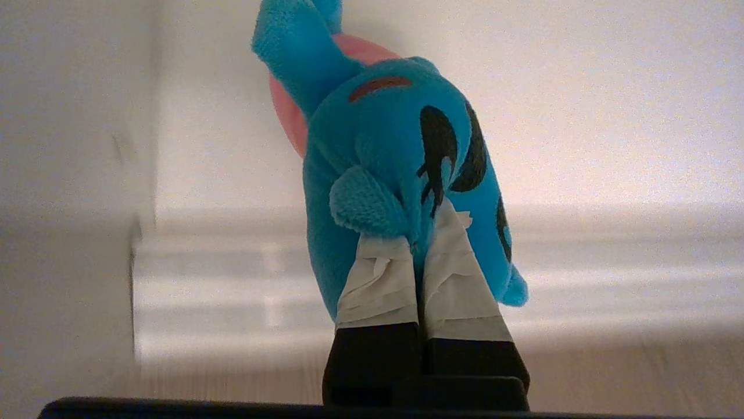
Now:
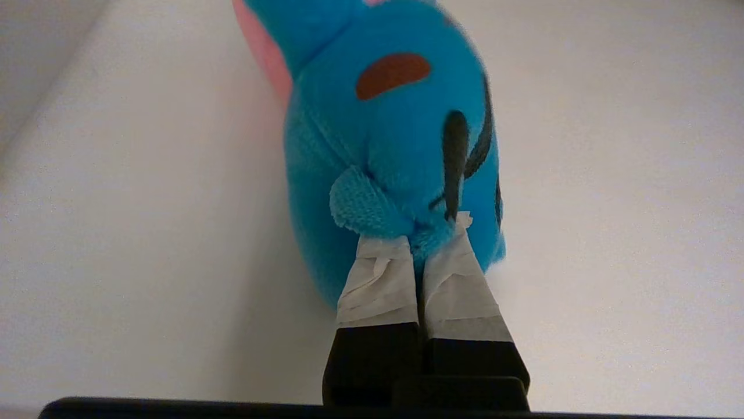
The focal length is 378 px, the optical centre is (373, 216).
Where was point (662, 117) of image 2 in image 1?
out of view
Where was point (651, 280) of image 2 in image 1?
[547, 122]
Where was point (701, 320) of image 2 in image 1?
[578, 142]
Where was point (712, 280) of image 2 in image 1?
[591, 114]
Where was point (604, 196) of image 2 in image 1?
[520, 68]
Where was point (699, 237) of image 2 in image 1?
[588, 85]
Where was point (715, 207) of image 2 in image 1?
[605, 59]
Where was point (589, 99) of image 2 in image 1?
out of view
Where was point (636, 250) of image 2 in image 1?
[539, 103]
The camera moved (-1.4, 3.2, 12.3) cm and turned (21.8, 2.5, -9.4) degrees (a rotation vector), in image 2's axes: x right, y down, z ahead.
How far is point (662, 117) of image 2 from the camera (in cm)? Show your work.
In image 1: out of view, so can't triangulate
Depth ≈ 24.7 cm
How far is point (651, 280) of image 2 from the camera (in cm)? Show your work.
In image 1: (547, 122)
Lens distortion: small
With the camera's turn undone = (547, 122) rotated by (-21.8, -2.5, 9.4) degrees = (527, 295)
Disparity in x = 527 − 651 = -124 px
Pixels from centre = 527 − 373 = 154 px
Depth = (focal length × move right − pixels from centre × move ahead) / disparity = (378 × (-1.4) − 154 × 12.3) / (-124) = (-529.2 − 1894.2) / (-124) = -2423.4 / (-124) = 19.5 cm
